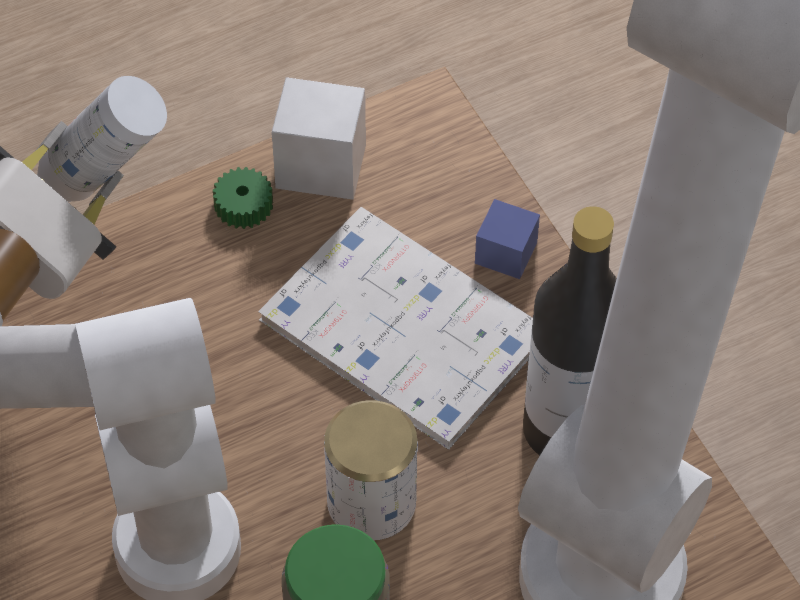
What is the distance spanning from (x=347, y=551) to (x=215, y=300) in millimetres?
365

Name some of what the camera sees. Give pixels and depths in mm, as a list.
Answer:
- can (371,468): 1783 mm
- box (319,138): 1992 mm

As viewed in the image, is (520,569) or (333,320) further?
(333,320)

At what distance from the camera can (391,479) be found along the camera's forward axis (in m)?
1.787

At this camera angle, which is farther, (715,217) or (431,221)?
(431,221)

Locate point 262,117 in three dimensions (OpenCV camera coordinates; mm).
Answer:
(-184, -244, 3033)

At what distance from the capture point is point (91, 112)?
1815 mm

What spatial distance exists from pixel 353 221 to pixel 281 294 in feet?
0.328

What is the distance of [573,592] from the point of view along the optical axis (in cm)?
180.8

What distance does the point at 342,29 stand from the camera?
311.7cm

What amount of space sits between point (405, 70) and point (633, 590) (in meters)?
1.401

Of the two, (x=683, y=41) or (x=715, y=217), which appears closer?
(x=683, y=41)

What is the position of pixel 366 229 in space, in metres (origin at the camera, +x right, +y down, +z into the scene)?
(-0.030, -0.063, 2.025)

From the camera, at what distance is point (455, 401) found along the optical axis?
6.325ft

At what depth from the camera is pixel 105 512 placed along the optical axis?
6.185ft

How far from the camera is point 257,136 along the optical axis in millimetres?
3016

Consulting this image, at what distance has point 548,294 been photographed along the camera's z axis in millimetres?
1756

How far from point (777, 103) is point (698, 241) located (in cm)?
15.9
